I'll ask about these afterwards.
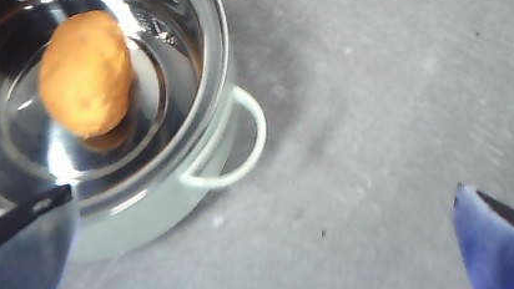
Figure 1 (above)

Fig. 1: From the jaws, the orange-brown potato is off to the left as seen in the photo.
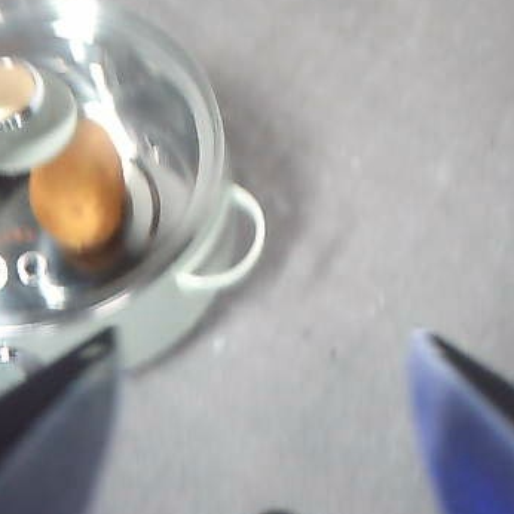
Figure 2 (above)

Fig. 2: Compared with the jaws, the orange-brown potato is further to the left in the image.
